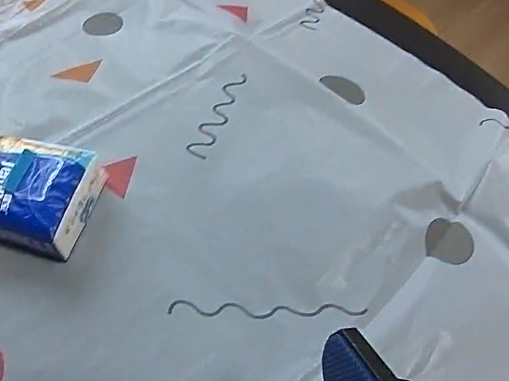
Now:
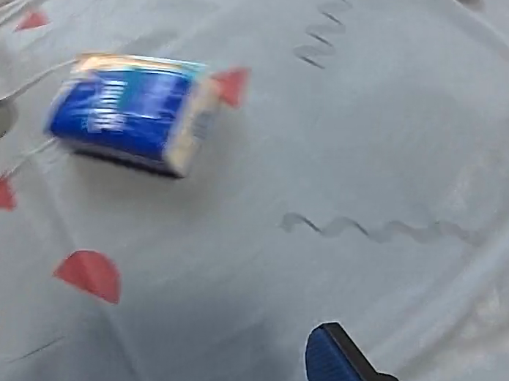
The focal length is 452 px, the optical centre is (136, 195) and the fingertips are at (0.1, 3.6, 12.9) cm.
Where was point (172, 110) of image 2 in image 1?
[60, 194]
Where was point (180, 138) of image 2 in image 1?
[67, 222]
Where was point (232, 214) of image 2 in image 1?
[117, 298]
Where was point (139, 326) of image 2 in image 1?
out of view
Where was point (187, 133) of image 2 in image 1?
[74, 217]
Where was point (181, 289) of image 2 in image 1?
[65, 369]
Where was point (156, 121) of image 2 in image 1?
[44, 204]
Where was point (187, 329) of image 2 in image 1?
out of view
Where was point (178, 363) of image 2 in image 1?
out of view
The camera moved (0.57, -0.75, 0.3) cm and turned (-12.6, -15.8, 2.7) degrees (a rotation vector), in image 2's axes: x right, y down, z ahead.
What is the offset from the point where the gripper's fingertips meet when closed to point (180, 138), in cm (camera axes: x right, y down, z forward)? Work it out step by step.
Match in image 1: (67, 222)
Lens distortion: small
Without the rotation = (67, 222) rotated by (12.6, 15.8, -2.7) degrees = (192, 122)
Parallax in y = 122 - 138 = -16 px
Pixels from centre = 122 - 195 = -73 px
Depth = (focal length · move down - pixels from centre · move ahead) / parallax = (452 · (-0.75) - (-73) · 0.3) / (-16) = (-339 - (-21.9)) / (-16) = -317.1 / (-16) = 19.8 cm
Right of the camera = (x - centre x) · depth / focal length = (180 - 136) · 19.8 / 452 = 1.9 cm
Down from the camera = (y - centre y) · depth / focal length = (138 - 195) · 19.8 / 452 = -2.5 cm
From the fingertips = (right, down, depth) - fingertips = (1.9, -2.5, 19.8) - (0.1, 3.6, 12.9) = (1.8, -6.1, 6.9) cm
Would closing now pinch that exact spot? no
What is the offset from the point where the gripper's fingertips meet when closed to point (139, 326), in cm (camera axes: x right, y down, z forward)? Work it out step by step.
Match in image 1: out of view, so can't triangulate
Estimated depth ≈ 19.8 cm
Right of the camera ≈ 0.1 cm
Down from the camera ≈ 5.9 cm
From the fingertips = (right, down, depth) - fingertips = (0.1, 5.9, 19.8) - (0.1, 3.6, 12.9) = (0.0, 2.3, 6.9) cm
Would closing now pinch that exact spot? no
